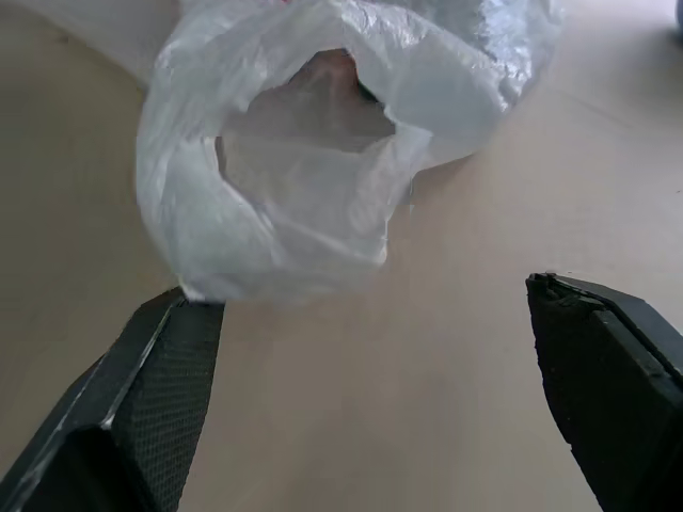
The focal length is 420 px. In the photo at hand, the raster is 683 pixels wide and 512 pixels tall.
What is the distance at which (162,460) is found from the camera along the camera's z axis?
0.06m

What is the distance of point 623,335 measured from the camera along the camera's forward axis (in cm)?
6.8

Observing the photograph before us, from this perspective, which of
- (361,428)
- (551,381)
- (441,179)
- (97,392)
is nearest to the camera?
(97,392)

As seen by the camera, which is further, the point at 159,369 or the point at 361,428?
the point at 361,428

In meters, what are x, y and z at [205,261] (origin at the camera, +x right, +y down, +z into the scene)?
(-0.024, 0.001, 0.078)

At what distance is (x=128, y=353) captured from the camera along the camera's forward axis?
6.5cm

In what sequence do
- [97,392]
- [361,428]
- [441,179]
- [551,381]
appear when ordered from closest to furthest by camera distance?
1. [97,392]
2. [551,381]
3. [361,428]
4. [441,179]

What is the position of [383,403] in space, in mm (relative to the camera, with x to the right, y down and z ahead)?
(15, 47, 134)

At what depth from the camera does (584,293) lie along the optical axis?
0.08 metres

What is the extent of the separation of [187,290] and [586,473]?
79 millimetres

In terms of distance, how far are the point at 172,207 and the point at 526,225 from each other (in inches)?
7.03

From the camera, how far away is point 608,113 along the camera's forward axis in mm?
274

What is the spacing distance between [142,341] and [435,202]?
16.6 centimetres

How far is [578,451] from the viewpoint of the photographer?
0.08 metres

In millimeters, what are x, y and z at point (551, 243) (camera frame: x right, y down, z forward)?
(103, -6, 201)

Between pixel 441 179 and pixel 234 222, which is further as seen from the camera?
pixel 441 179

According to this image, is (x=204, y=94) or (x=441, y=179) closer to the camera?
(x=204, y=94)

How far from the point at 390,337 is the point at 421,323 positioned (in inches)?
0.54

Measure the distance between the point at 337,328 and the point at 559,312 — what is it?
8.2 cm

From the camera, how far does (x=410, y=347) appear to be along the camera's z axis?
150 mm

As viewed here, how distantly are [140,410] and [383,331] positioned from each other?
0.10m

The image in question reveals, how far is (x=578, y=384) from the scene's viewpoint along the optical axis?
0.253ft

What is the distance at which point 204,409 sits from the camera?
8.1 centimetres
